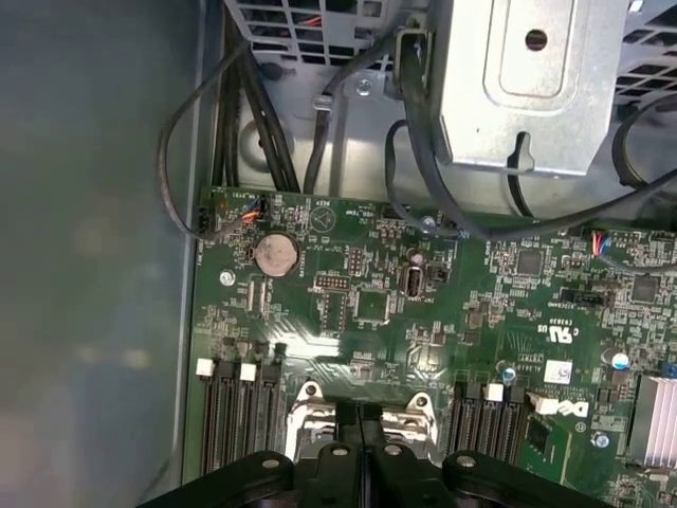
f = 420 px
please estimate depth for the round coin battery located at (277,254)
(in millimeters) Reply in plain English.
From the lens, the round coin battery located at (277,254) is about 199 mm away.
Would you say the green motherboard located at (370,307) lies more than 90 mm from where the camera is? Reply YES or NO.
YES
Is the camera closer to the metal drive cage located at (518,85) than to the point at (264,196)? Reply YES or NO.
YES
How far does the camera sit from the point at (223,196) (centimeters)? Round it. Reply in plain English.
The distance between the lens and the point at (223,196) is 20 cm.
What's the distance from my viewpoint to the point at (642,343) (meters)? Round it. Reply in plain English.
The range from the camera to the point at (642,343) is 0.21 m.
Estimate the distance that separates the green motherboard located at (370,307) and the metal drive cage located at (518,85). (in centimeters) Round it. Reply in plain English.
As the crow flies, the green motherboard located at (370,307) to the metal drive cage located at (518,85) is 12 cm.
